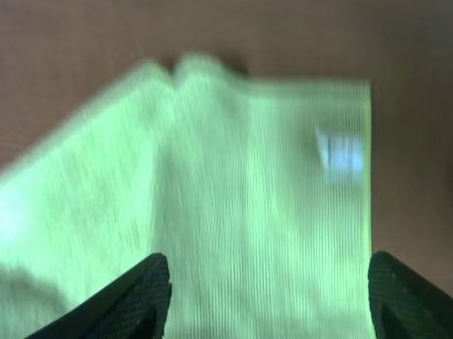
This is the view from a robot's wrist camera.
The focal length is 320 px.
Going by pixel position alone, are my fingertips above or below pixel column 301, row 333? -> above
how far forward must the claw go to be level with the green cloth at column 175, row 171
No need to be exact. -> 11 cm
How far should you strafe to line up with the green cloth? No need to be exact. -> 6 cm left
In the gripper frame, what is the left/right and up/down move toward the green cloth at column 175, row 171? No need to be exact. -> 6 cm left / 2 cm down
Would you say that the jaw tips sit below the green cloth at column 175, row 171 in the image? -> yes
